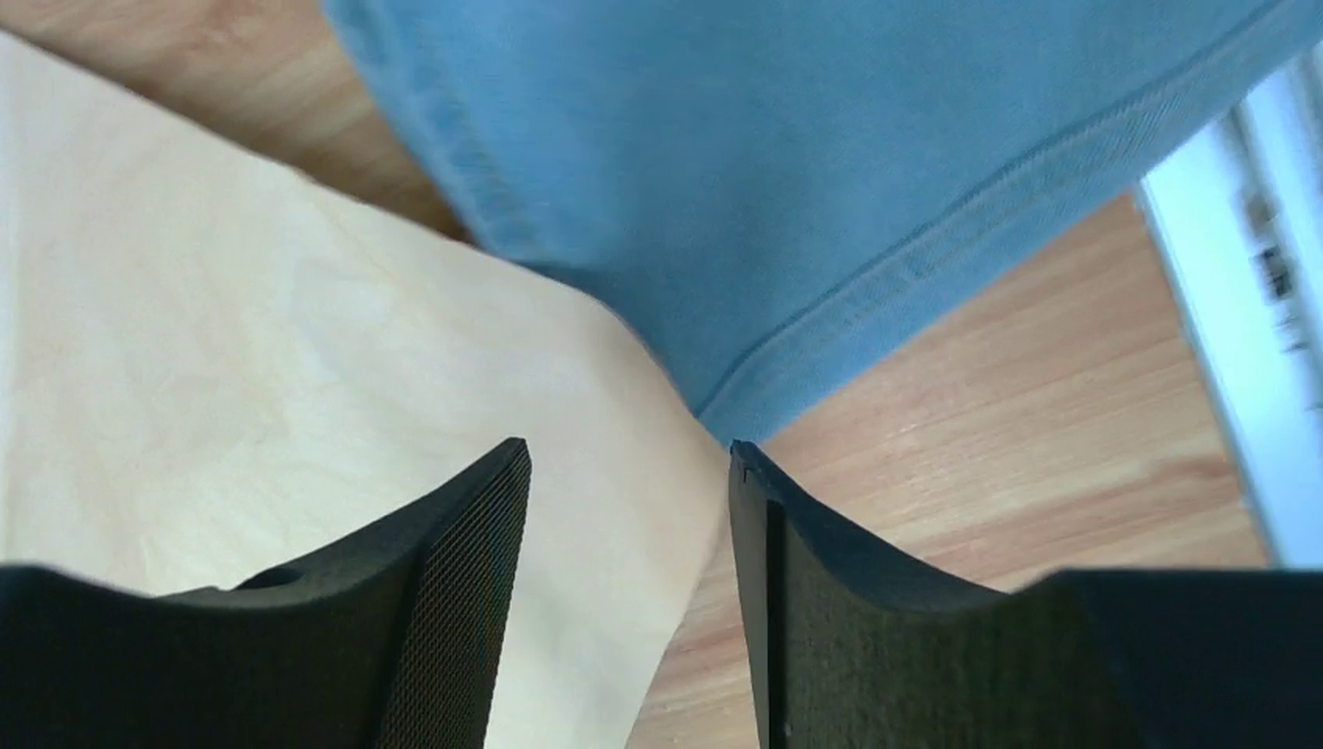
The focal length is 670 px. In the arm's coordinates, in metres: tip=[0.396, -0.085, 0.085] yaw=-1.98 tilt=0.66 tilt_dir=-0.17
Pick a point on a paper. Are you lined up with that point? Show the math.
Paper: pixel (273, 354)
Spot straight below the gripper: (670, 391)
Error right in the picture ≈ -0.139 m
Error up in the picture ≈ 0.005 m
Picture right, in the arm's axes = (cos(yaw), sin(yaw)) = (cos(-1.98), sin(-1.98)) = (-0.398, -0.917)
Picture up, in the arm's axes = (-sin(yaw), cos(yaw)) = (0.917, -0.398)
Move = error right · picture right + error up · picture up = -0.139 · (-0.398, -0.917) + 0.005 · (0.917, -0.398) = (0.060, 0.125) m
New position = tip + move = (0.396, -0.085) + (0.060, 0.125) = (0.456, 0.040) m
Length of the move = √(0.060² + 0.125²) = 0.139 m
Lined up (within 0.02 m)? 0.139 ≥ 0.02, so no
